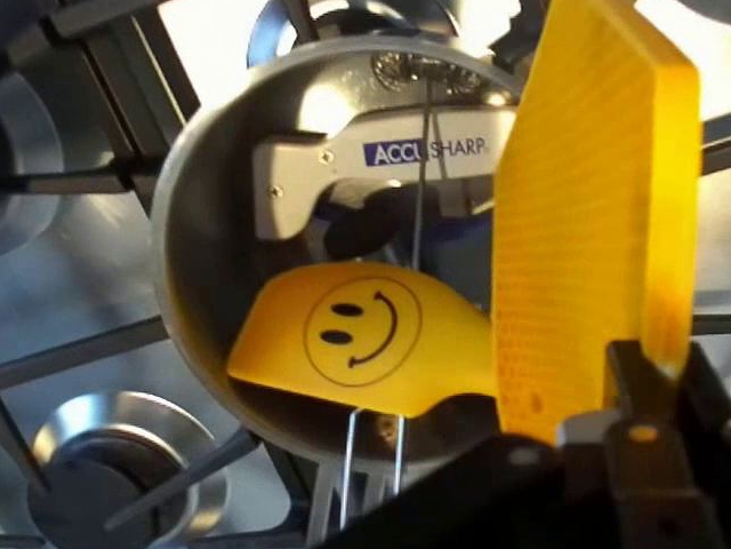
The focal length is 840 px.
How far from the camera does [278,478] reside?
0.508 meters

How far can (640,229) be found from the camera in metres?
0.154

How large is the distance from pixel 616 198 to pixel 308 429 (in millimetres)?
208

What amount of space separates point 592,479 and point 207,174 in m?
0.254

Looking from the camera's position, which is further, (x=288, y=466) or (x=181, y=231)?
(x=288, y=466)

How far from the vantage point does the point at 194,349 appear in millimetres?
331

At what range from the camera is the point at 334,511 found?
0.365 metres

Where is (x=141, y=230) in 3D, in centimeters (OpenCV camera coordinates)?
(-12.4, -2.4, 50.1)

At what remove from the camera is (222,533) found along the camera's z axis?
0.535 meters

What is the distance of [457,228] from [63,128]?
0.709 feet

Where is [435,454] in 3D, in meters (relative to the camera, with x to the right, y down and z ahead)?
(0.029, 0.074, 0.339)

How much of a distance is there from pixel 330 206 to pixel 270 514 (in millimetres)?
226

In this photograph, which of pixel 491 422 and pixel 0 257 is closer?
pixel 491 422

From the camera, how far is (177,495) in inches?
20.54

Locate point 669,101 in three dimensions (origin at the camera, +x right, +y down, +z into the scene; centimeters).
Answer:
(5.5, -3.2, 14.8)

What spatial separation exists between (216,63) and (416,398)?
0.774 ft

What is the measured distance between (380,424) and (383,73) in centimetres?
15.0

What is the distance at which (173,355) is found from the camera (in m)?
0.531

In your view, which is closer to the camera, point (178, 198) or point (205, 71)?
point (178, 198)

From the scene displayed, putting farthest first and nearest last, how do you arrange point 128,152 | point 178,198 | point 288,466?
1. point 288,466
2. point 128,152
3. point 178,198

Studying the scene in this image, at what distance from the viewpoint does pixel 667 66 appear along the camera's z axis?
0.148 m

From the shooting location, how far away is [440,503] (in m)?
0.108

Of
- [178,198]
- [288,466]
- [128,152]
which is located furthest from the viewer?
[288,466]
